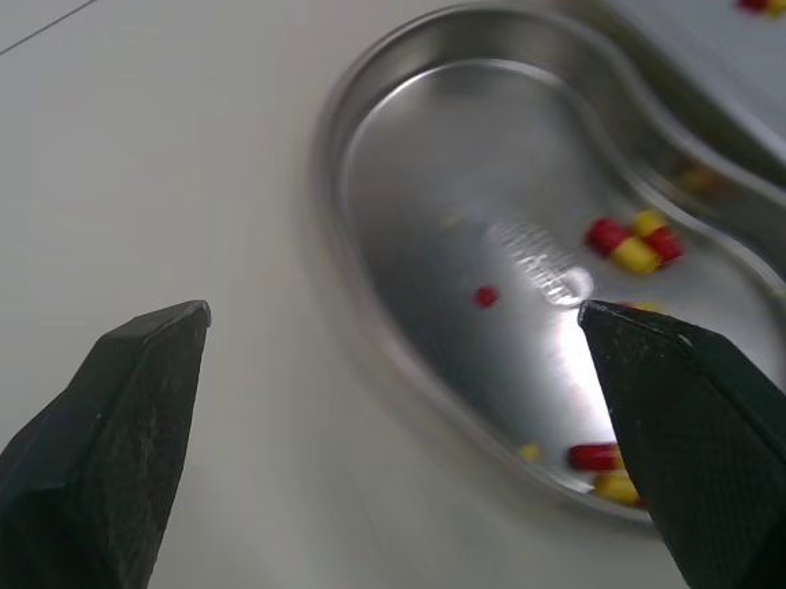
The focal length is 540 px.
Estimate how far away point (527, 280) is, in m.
0.179
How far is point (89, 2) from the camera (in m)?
0.255
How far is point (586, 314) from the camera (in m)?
0.101
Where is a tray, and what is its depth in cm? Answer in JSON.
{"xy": [492, 129], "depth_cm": 19.7}
